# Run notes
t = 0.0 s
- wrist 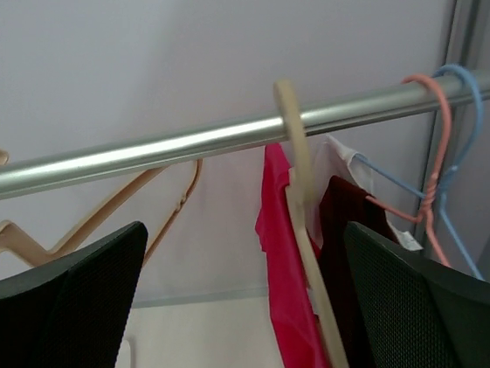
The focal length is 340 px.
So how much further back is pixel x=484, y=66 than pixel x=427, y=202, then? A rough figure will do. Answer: 149 millimetres.
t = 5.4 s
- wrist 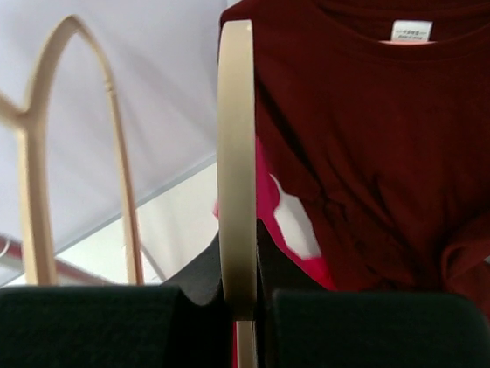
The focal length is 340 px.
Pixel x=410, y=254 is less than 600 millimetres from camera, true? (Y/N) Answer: Y.
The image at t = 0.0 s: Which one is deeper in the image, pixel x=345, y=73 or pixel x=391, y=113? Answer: Pixel x=345, y=73.
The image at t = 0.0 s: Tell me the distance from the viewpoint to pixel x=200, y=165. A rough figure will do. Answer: 517 millimetres.
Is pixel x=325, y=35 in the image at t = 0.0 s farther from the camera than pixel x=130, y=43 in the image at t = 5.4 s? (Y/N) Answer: N.
